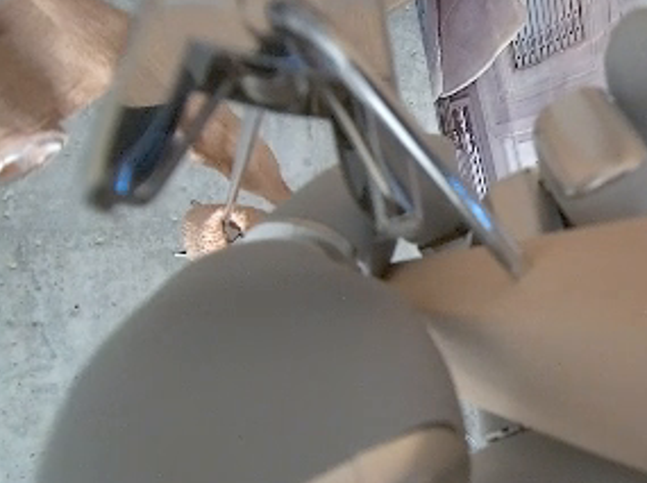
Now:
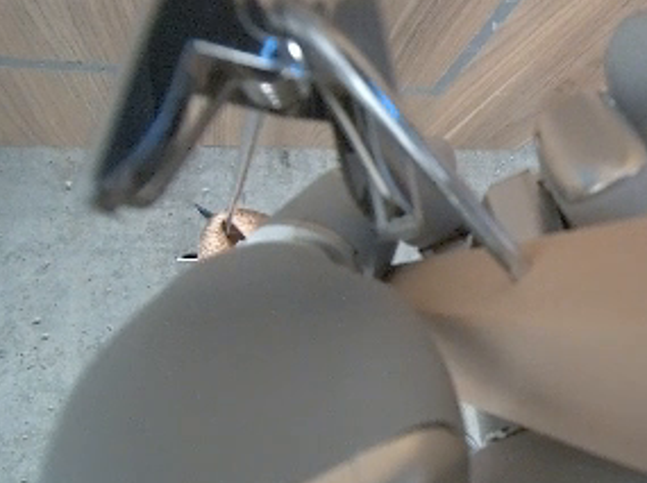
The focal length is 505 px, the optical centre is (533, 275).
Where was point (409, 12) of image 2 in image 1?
out of view
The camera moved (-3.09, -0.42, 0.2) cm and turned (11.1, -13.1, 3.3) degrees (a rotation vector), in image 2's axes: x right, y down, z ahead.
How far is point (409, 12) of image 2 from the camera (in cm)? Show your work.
Same point in image 1: out of view, so can't triangulate
Estimated depth ≈ 46.7 cm
